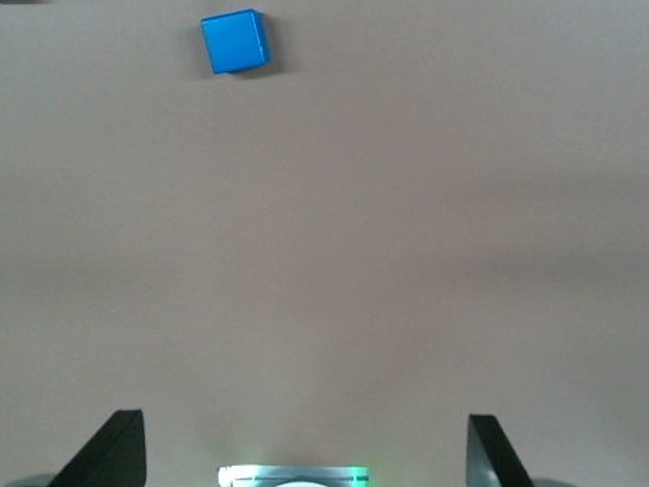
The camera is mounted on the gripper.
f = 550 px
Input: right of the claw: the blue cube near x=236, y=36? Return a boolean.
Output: False
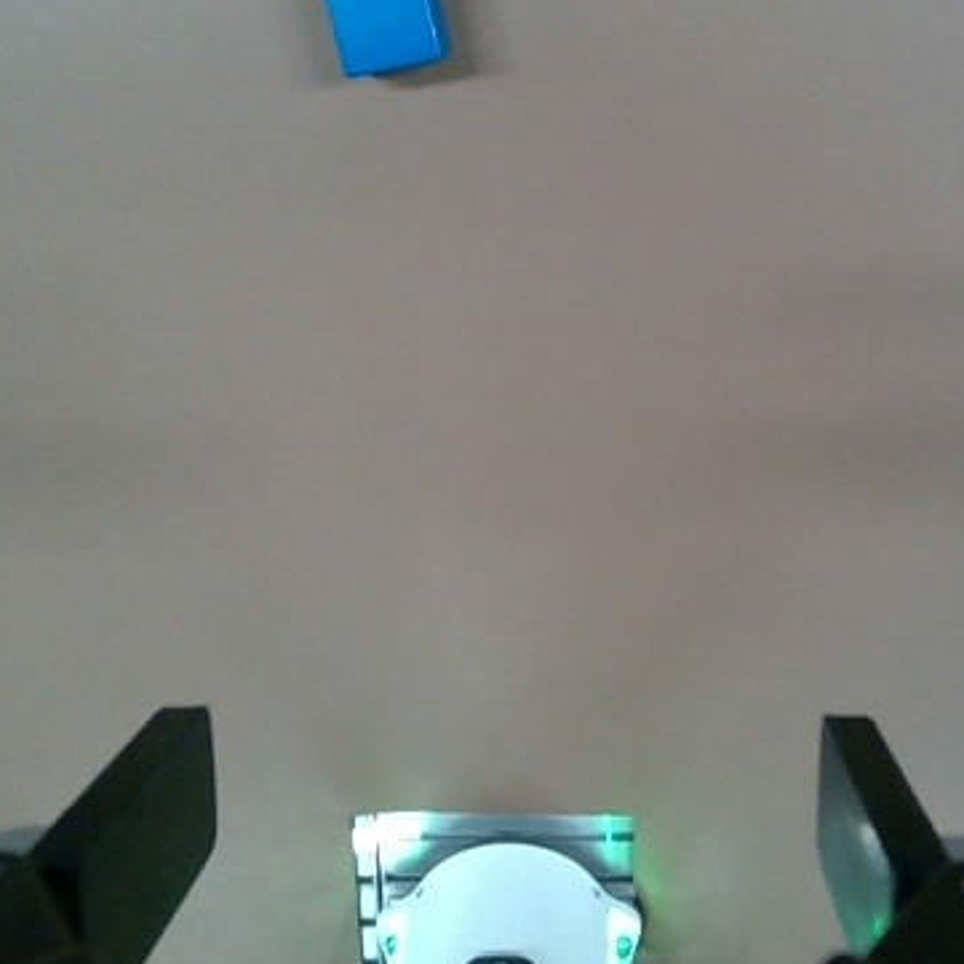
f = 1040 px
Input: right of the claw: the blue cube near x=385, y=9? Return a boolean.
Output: False
